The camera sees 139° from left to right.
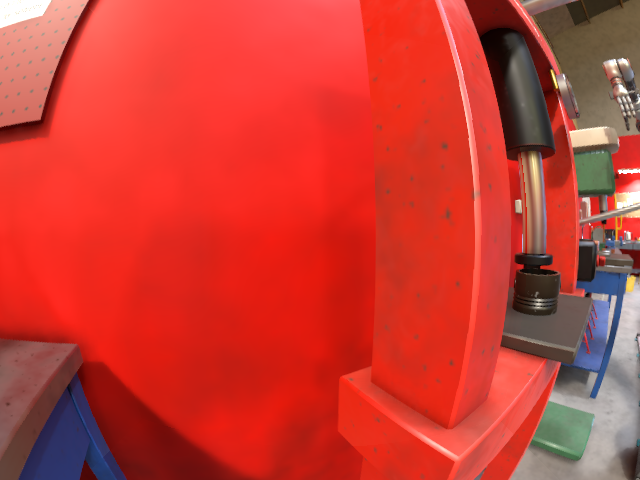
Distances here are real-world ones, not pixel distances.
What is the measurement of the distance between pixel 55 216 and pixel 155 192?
0.218 m

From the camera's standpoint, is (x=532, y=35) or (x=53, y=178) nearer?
(x=532, y=35)

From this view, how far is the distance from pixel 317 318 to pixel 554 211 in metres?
0.627

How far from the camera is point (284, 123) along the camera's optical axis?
1.723ft

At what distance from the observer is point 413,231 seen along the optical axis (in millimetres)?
183

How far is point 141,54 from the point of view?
363 millimetres

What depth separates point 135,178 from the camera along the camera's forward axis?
39.1 cm

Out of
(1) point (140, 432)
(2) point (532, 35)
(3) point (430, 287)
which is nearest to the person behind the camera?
(3) point (430, 287)

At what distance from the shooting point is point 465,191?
0.142 m

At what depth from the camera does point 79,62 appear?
294mm

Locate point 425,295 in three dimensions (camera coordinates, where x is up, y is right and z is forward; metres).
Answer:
(-0.039, 0.074, 0.173)

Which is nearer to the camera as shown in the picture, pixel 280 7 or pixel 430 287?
pixel 430 287

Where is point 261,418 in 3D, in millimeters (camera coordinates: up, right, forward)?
(-420, -138, 513)

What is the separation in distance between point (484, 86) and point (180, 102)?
1.657 ft

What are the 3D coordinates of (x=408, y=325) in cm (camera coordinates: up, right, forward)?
(-6.5, 6.8, 18.7)

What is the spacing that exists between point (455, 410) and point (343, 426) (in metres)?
0.138

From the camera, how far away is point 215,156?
462mm

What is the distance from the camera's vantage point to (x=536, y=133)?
0.276 meters

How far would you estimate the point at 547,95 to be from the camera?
41.4 centimetres

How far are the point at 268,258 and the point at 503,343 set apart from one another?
43.3cm

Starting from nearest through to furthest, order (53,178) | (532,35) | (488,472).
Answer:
(532,35)
(53,178)
(488,472)

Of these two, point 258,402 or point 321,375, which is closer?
point 258,402

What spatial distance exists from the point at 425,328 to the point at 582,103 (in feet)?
28.931
